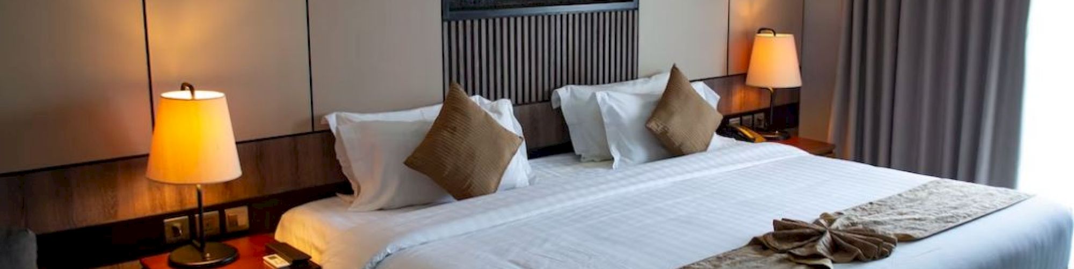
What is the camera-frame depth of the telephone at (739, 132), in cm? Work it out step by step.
Opposite edges: (716, 132), (767, 140)
Real size parallel to the image plane ~ 25.1 cm
Size in the image = sqrt((767 - 716)**2 + (140 - 132)**2) = 52 px
Focal length ~ 990 px
Distance from the camera = focal length * real size / size in the image = 990 * 25.1 / 52 = 477.9 cm
